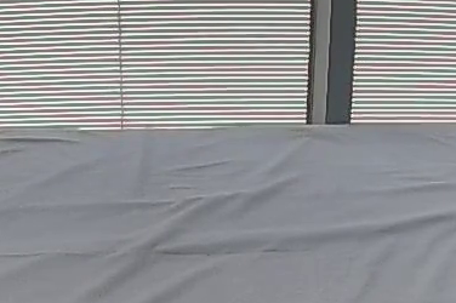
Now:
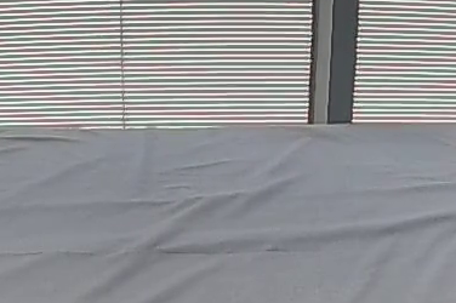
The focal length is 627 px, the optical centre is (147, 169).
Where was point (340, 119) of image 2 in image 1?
[338, 119]
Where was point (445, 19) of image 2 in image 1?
[443, 20]
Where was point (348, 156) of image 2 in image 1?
[346, 157]
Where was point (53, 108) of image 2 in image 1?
[52, 109]
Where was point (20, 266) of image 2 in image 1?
[18, 267]
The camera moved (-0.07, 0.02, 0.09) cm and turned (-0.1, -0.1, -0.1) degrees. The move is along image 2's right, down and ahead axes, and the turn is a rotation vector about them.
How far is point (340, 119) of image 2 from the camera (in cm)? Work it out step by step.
Match in image 1: (338, 119)
Lens distortion: small
Without the rotation = (338, 119) rotated by (0.1, 0.1, 0.1) degrees = (339, 118)
Parallax in x = 339 − 340 = -1 px, too small to triangulate
Depth ≈ 148.3 cm
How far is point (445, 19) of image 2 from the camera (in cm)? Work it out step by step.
Match in image 1: (443, 20)
Lens distortion: too large to triangulate
Depth ≈ 143.5 cm
